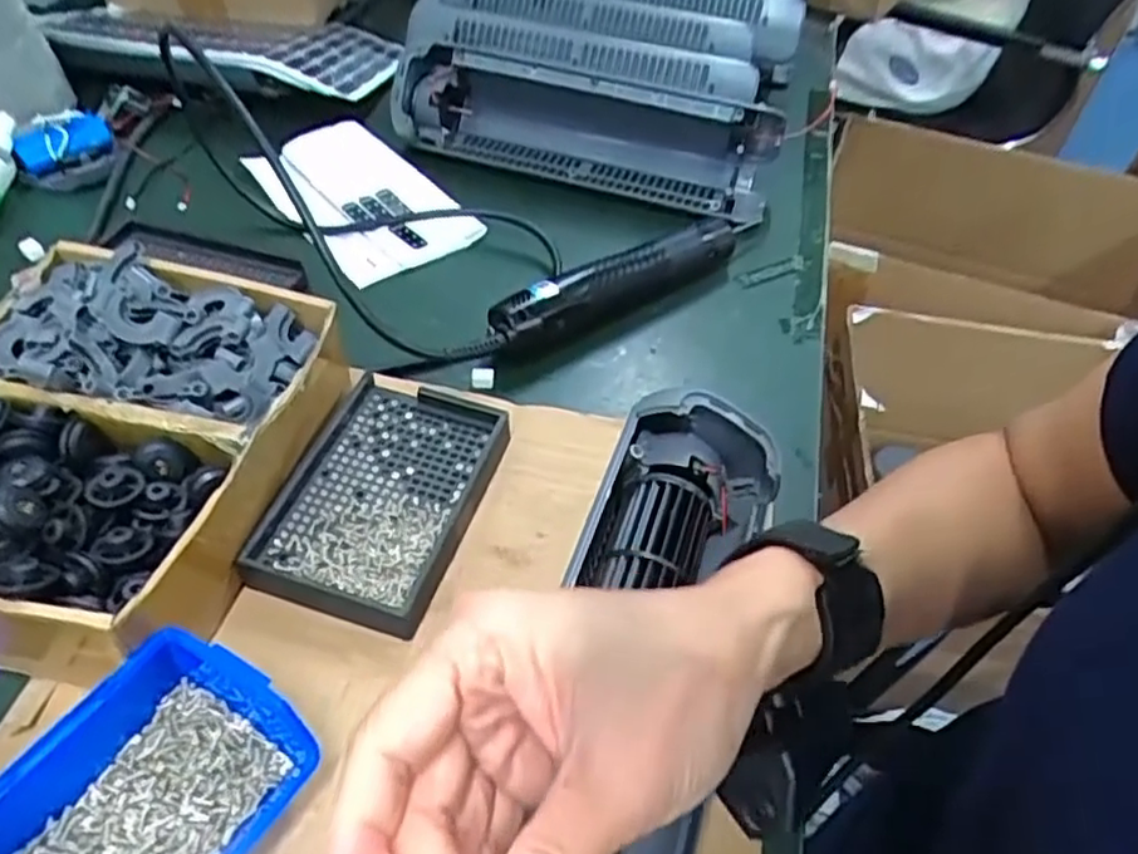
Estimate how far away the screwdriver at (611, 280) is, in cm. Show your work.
Edge pixels: (488, 330), (738, 231)
True span across the line of sight ≈ 19.2 cm
Span in pixels = sqrt((738 - 488)^2 + (330 - 231)^2) = 269 px
Focal length ≈ 810 px
Depth = focal length * true span / span in pixels = 810 * 19.2 / 269 = 57.8 cm
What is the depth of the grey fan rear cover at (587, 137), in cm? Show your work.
Edge pixels: (397, 71), (767, 160)
True span across the line of sight ≈ 33.5 cm
Span in pixels = sqrt((767 - 397)^2 + (160 - 71)^2) = 381 px
Depth = focal length * true span / span in pixels = 810 * 33.5 / 381 = 71.2 cm
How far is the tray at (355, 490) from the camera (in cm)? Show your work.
Edge pixels: (430, 388), (320, 611)
True span across the line of sight ≈ 13.2 cm
Span in pixels = sqrt((430 - 320)^2 + (611 - 388)^2) = 249 px
Depth = focal length * true span / span in pixels = 810 * 13.2 / 249 = 42.9 cm
